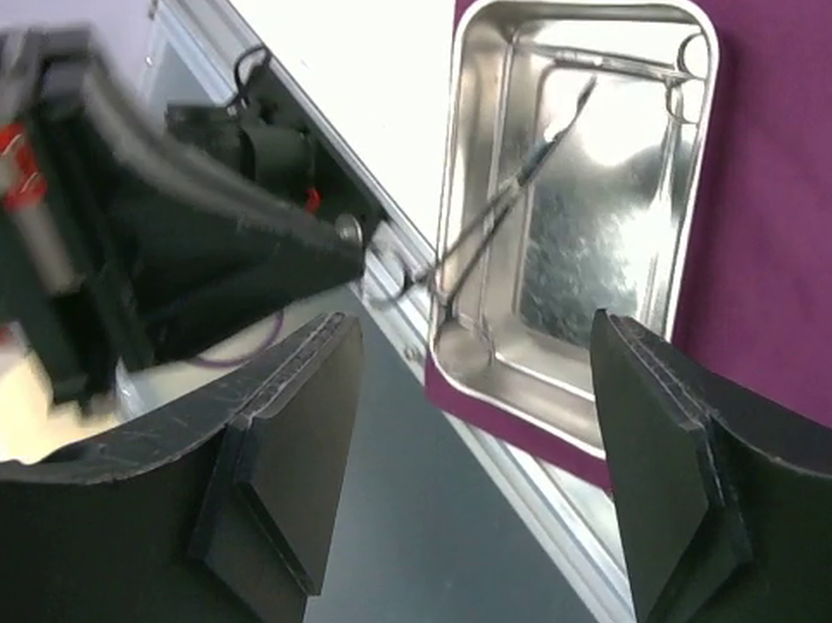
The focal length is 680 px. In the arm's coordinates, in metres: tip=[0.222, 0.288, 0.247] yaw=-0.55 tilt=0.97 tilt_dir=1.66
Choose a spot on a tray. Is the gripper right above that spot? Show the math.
Tray: at (592, 239)
Going straight down, the gripper lands at: (788, 218)
Gap right in the picture: about -0.109 m
Gap up in the picture: about -0.021 m
Picture right, in the arm's axes = (cos(yaw), sin(yaw)) = (cos(-0.55), sin(-0.55)) = (0.853, -0.523)
Picture up, in the arm's axes = (-sin(yaw), cos(yaw)) = (0.523, 0.853)
Move = gap right * picture right + gap up * picture up = -0.109 * (0.853, -0.523) + (-0.021) * (0.523, 0.853) = (-0.104, 0.039) m
Target = tip + move = (0.222, 0.288) + (-0.104, 0.039) = (0.118, 0.327) m
Length of the move = sqrt((-0.104)^2 + 0.039^2) = 0.111 m
Lined up (within 0.02 m)? 0.111 >= 0.02, so no
